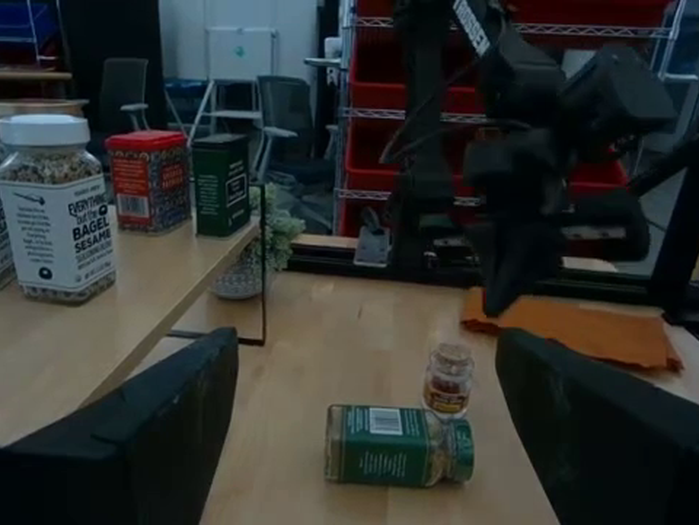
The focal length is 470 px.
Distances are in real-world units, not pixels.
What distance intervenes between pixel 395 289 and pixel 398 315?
0.078m

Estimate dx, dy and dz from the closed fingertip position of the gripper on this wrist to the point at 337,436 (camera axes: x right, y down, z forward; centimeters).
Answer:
(-1.4, 10.4, 22.6)

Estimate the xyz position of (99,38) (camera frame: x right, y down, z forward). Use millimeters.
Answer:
(-1949, -1744, 3573)

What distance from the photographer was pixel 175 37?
4.927 m

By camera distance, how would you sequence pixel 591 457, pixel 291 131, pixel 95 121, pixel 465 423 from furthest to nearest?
pixel 95 121
pixel 291 131
pixel 465 423
pixel 591 457

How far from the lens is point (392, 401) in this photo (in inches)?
17.49

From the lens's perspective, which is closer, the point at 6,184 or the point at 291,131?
the point at 6,184

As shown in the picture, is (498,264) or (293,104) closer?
(498,264)

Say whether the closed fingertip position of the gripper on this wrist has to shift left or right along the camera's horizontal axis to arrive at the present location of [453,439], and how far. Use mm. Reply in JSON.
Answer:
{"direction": "right", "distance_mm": 70}

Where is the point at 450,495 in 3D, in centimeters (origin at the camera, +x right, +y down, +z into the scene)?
(7.4, 17.1, 34.7)

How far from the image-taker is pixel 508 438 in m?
0.409

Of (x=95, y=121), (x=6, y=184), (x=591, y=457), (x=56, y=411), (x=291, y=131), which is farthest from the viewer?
(x=95, y=121)

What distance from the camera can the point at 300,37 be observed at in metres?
4.841

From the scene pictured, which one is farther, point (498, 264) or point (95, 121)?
point (95, 121)

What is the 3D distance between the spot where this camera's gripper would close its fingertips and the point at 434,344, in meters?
0.454

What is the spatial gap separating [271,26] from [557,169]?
16.699 ft

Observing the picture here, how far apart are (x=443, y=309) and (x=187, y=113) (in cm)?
520.7

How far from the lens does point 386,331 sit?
566mm

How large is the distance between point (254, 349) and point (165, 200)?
0.194 meters

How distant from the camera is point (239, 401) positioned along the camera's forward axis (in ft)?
1.402

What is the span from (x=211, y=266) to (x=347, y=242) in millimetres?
490

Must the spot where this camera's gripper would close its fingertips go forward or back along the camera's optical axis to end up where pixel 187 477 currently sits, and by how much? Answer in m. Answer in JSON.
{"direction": "back", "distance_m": 0.033}

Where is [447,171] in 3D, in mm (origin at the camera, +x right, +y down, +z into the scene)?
(134, -125, 656)

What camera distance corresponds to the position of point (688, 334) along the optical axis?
0.612 metres

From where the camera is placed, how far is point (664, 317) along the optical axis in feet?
2.146

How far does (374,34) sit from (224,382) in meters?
2.072

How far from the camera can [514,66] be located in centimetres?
45.6
